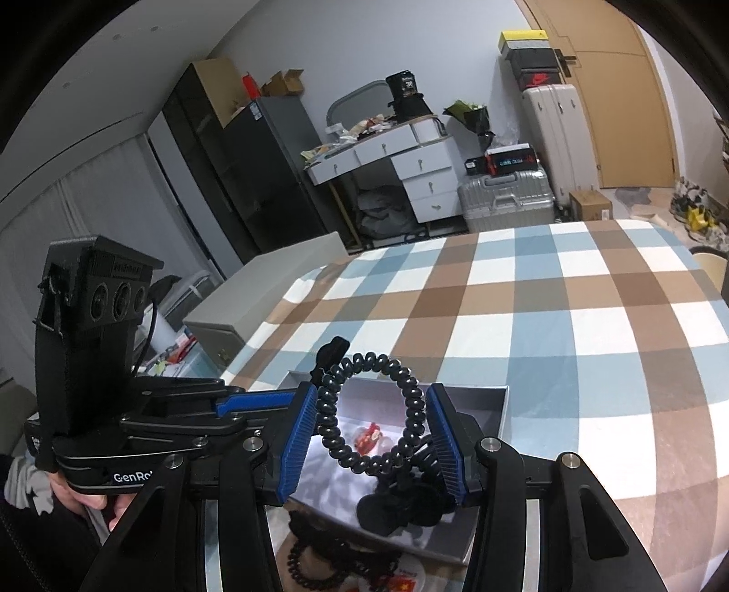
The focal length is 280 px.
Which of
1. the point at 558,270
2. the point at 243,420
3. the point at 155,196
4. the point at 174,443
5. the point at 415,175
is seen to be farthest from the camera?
the point at 155,196

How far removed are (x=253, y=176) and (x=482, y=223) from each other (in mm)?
1748

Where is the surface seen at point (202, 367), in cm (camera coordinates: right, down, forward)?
(-56.8, 17.0, 80.7)

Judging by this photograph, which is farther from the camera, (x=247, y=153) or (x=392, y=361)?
(x=247, y=153)

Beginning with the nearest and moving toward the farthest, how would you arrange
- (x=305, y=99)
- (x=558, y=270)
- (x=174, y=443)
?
(x=174, y=443)
(x=558, y=270)
(x=305, y=99)

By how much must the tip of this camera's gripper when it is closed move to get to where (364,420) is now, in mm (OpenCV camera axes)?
(-8, 52, 98)

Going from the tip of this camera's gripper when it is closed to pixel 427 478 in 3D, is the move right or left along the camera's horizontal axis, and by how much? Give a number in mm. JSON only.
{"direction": "right", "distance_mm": 29}

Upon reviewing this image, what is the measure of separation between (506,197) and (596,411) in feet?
4.134

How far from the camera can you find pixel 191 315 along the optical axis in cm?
68.9

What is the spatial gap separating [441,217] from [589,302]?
4.994 ft

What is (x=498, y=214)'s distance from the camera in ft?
3.899

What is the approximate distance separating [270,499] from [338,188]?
82.74 inches

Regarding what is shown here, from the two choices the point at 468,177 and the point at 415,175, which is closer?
the point at 468,177

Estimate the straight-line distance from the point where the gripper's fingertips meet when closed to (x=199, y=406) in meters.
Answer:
0.106

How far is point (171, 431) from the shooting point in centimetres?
9.1

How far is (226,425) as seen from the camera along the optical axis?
0.105m

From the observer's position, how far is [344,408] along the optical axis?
0.230 metres

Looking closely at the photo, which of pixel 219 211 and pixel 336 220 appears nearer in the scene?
pixel 336 220

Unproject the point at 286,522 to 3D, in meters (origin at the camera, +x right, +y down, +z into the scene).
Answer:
(-0.070, 0.168, 0.175)

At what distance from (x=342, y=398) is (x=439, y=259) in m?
0.296

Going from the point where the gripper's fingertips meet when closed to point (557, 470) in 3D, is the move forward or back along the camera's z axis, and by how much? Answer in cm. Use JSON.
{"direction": "back", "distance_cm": 7.0}

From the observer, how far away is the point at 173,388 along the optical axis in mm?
141

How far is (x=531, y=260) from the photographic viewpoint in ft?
1.072

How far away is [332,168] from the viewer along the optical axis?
1.653 metres

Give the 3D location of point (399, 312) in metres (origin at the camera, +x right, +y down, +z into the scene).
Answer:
(0.034, -0.006, 0.359)

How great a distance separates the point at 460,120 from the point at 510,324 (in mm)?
1682

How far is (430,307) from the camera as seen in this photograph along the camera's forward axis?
34.0 centimetres
